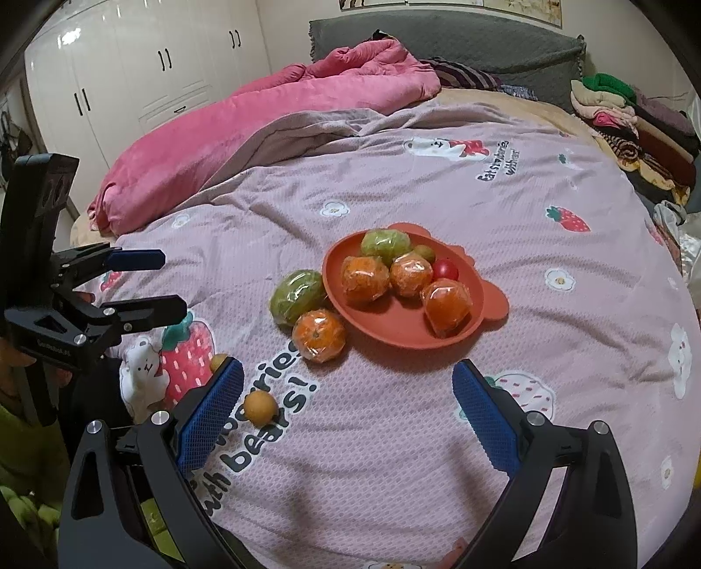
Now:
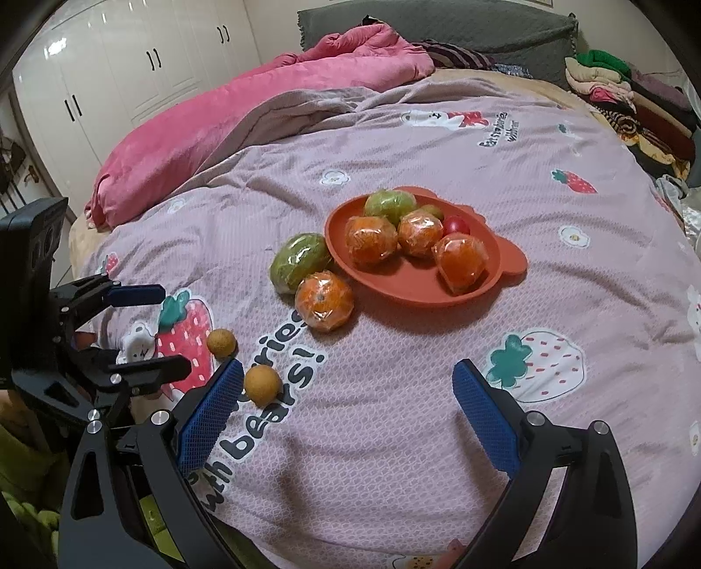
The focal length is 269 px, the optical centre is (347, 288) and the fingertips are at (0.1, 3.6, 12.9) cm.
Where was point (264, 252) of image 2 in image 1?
[264, 281]
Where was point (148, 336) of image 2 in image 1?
[152, 351]
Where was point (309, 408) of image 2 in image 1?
[301, 431]
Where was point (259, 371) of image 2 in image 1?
[257, 396]
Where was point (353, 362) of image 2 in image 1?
[342, 393]
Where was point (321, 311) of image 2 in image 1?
[315, 347]
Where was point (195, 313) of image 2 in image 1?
[198, 334]
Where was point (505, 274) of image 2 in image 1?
[486, 320]
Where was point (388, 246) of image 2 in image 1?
[380, 287]
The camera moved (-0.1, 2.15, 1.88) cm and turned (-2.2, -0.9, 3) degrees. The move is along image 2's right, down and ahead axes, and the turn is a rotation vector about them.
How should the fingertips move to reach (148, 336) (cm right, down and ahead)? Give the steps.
In image 1: (152, 351)
Lens distortion: large, but it has little effect on this depth
With the camera's turn undone = (152, 351) rotated by (2.2, 0.9, -3) degrees = (163, 349)
Parallax in x = 163 - 148 = 15 px
Pixels from centre = 163 - 347 = -184 px
Depth = (focal length × move right - pixels from centre × move ahead) / parallax = (269 × (-0.1) - (-184) × 1.88) / 15 = (-26.9 - (-345.92)) / 15 = 319.02 / 15 = 21.3 cm
Right of the camera ≈ -20.0 cm
Down from the camera ≈ 4.9 cm
From the fingertips = (right, down, depth) - fingertips = (-20.0, 4.9, 21.3) - (0.1, 3.6, 12.9) = (-20.1, 1.3, 8.4) cm
If I closed now, would that point be between the fingertips? no
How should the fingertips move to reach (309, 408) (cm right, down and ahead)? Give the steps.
In image 1: (301, 431)
Lens distortion: too large to triangulate
Depth ≈ 15.8 cm
Right of the camera ≈ -2.4 cm
Down from the camera ≈ 7.7 cm
From the fingertips = (right, down, depth) - fingertips = (-2.4, 7.7, 15.8) - (0.1, 3.6, 12.9) = (-2.5, 4.1, 2.9) cm
If I closed now, would that point be between the fingertips? no
